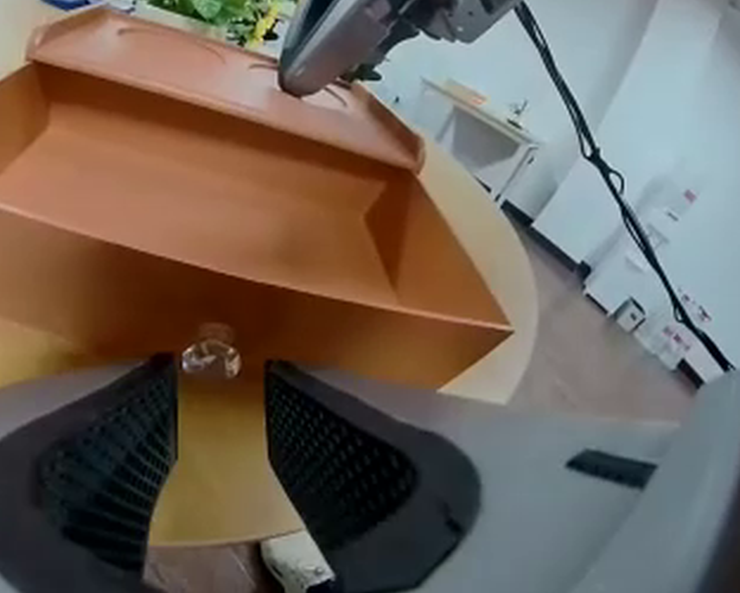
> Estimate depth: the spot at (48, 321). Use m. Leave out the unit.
0.092
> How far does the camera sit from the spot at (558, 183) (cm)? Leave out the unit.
326.8
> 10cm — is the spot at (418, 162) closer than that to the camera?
no
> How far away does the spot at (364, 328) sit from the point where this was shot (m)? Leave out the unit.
0.128
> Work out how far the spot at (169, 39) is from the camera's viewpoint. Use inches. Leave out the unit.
7.1
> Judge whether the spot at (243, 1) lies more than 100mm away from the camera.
yes
